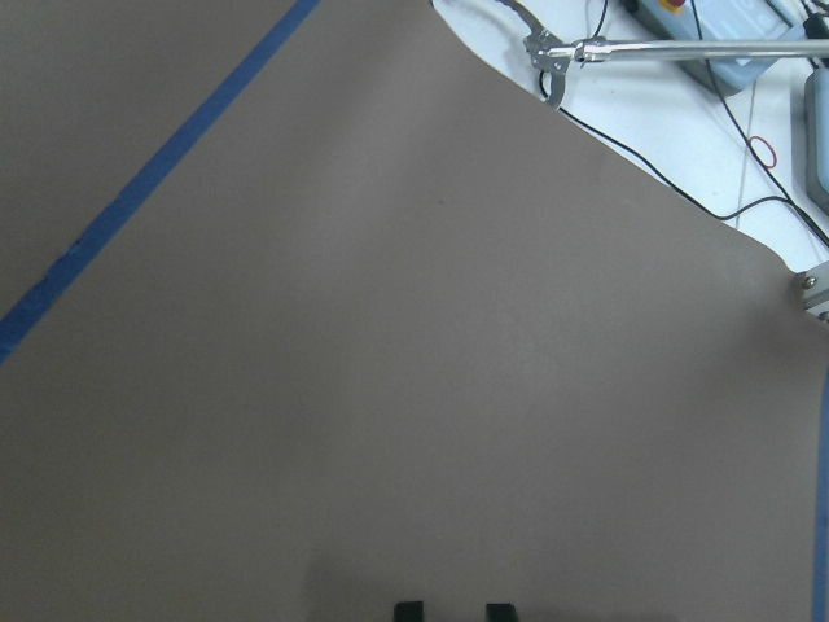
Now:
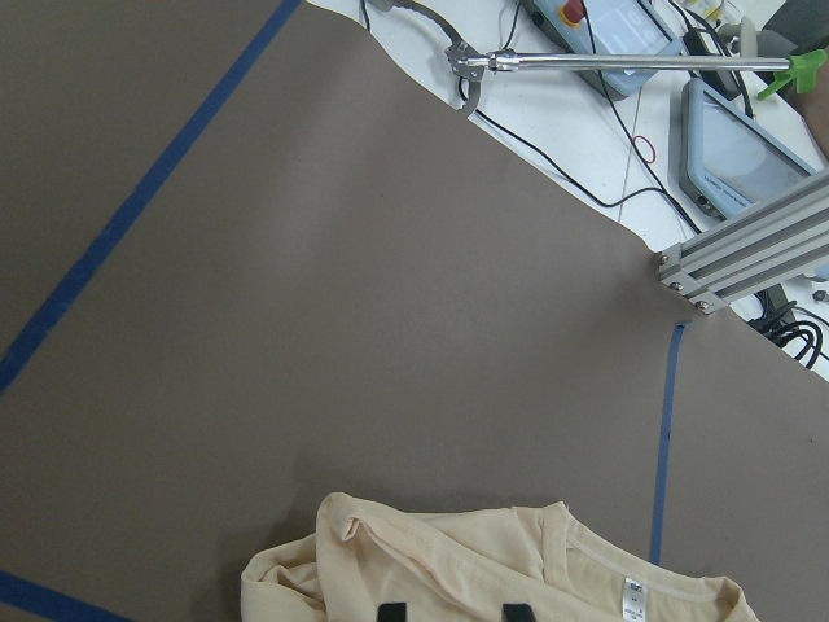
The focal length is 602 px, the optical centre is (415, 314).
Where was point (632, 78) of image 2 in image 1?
[746, 69]
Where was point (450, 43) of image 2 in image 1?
[528, 32]
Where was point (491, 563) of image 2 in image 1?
out of view
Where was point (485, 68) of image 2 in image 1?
[570, 59]
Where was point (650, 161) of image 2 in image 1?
[771, 165]
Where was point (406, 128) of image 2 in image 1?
[474, 120]
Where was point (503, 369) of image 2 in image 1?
[601, 431]
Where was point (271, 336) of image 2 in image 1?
[287, 386]
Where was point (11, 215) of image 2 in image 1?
out of view
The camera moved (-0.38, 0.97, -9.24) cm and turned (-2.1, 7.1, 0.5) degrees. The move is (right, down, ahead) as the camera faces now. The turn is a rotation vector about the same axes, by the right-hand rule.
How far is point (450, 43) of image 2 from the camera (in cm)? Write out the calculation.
Same point in image 1: (528, 32)
Lens distortion: small
Without the rotation = (528, 32) rotated by (2.1, -7.1, -0.5) degrees = (451, 9)
Parallax in y = 9 - 43 = -34 px
Pixels from centre = 9 - 314 = -305 px
Depth = (focal length * move down - pixels from centre * move ahead) / parallax = (602 * 0.97 - (-305) * (-9.24)) / (-34) = (583.94 - 2818.2) / (-34) = -2234.26 / (-34) = 65.7 cm
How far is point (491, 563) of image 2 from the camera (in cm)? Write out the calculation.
Same point in image 1: out of view, so can't triangulate
Depth by eye ≈ 34.4 cm
